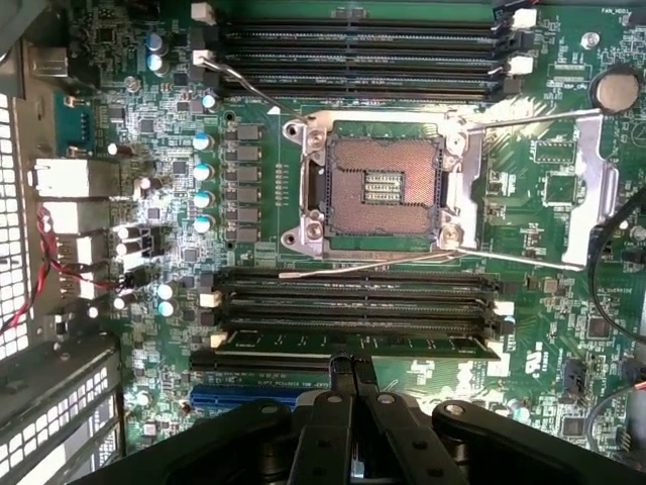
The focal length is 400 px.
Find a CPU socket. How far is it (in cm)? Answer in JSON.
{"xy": [366, 186], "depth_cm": 20.3}
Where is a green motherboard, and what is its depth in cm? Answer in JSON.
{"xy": [530, 187], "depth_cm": 20.2}
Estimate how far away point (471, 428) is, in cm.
9.3
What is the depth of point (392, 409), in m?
0.101
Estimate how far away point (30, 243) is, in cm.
17.8
